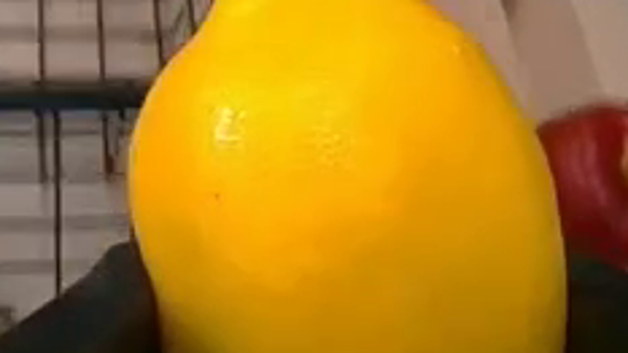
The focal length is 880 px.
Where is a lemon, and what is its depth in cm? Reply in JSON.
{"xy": [338, 179], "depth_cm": 8.2}
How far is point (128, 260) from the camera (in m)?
0.10
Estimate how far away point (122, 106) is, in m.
0.27
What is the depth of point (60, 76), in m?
0.42
